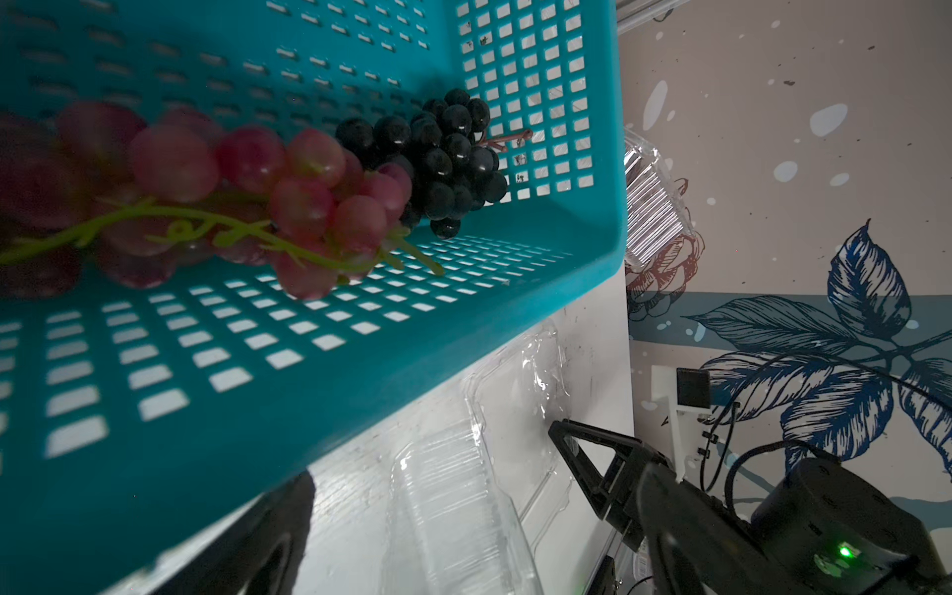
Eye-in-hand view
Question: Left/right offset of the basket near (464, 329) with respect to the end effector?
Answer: With respect to the gripper tips, the lateral displacement of the basket near (464, 329) is 0.1 inches left.

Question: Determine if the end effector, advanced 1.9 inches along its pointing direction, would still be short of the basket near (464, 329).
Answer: no

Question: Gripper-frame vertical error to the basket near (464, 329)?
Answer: The up/down offset of the basket near (464, 329) from the tool axis, in the gripper's frame, is 1.4 inches up.

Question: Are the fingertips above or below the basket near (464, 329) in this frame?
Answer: The fingertips appear below the basket near (464, 329) in the frame.

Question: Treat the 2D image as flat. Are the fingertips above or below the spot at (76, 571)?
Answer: The fingertips appear above the spot at (76, 571) in the 2D image.

